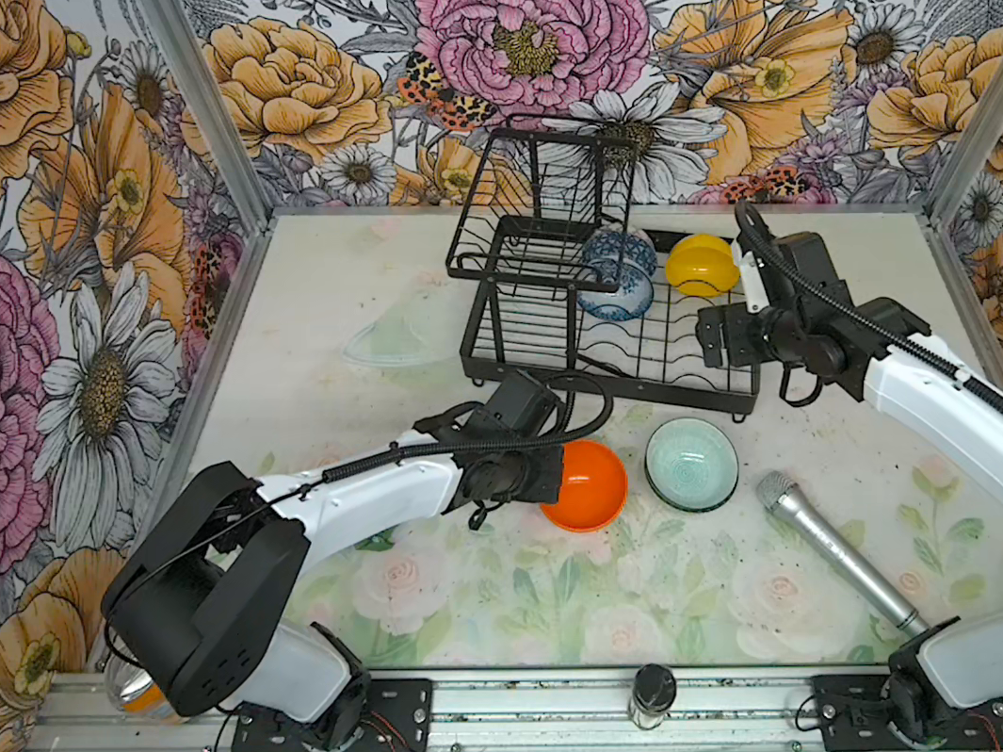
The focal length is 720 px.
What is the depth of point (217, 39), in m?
1.02
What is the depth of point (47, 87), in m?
0.78
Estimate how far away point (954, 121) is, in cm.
114.8
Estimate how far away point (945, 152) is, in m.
1.20
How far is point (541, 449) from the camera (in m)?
0.81
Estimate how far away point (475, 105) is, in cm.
111.7
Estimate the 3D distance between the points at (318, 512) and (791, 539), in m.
0.61
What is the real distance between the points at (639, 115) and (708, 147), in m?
0.14
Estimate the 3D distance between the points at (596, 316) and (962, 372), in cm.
59.6
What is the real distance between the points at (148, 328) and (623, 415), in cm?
65.3
